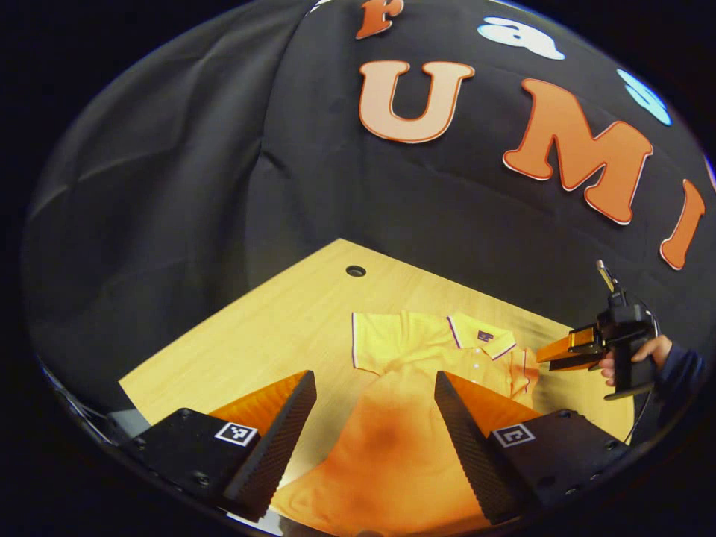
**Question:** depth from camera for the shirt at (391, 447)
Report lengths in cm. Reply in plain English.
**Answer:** It's 24.9cm away.

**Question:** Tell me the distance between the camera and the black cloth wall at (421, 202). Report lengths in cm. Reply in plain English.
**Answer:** The depth is 58.9cm.

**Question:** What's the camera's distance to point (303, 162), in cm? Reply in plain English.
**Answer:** About 67.6cm.

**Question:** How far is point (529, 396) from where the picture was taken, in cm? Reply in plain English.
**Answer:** Estimated at 31.0cm.

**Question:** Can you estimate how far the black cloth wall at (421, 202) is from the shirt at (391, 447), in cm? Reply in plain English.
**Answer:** I get 61.0cm.

